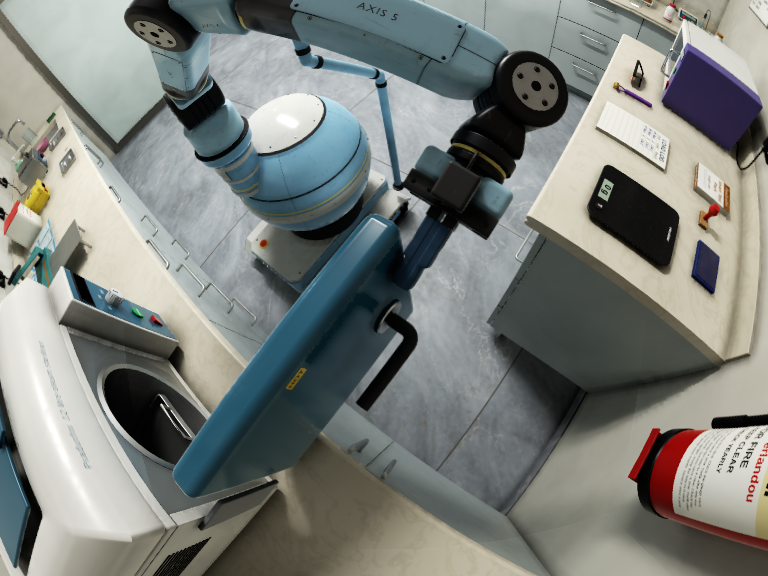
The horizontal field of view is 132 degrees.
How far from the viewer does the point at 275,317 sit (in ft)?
4.99

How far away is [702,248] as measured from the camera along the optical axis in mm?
500

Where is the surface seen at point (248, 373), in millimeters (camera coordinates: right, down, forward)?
(-116, 73, 263)

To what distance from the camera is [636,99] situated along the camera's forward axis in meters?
0.68

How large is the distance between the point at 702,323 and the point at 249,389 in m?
0.80

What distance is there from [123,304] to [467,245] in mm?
1373

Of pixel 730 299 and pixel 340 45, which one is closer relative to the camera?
pixel 340 45

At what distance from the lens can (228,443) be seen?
0.25m

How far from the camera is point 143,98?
226.0 centimetres

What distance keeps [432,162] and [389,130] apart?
3.033 feet

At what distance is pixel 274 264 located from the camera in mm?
1379

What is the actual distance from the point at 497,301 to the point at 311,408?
1194 millimetres

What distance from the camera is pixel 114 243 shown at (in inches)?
29.28

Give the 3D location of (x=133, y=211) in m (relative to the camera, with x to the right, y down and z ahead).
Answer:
(-1.183, -0.361, 1.234)

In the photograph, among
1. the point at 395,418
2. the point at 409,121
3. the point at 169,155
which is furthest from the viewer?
the point at 169,155

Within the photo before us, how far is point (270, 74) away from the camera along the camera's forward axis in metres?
2.32

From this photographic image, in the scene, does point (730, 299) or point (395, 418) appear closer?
point (730, 299)

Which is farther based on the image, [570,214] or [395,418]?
[395,418]

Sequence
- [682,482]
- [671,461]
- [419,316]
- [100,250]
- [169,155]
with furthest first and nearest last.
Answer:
[169,155]
[419,316]
[100,250]
[671,461]
[682,482]

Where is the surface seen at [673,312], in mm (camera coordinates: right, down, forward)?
(574, 49, 483)

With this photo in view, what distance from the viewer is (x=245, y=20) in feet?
0.78

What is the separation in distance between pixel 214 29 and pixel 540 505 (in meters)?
1.37

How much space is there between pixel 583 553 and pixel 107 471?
0.88 m
